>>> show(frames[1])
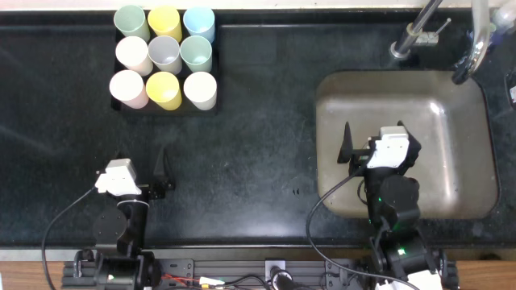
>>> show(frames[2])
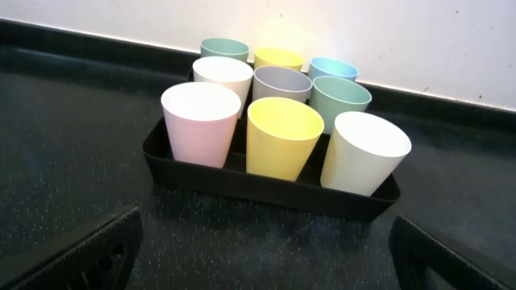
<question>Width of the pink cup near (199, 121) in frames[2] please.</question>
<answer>6.6 centimeters</answer>
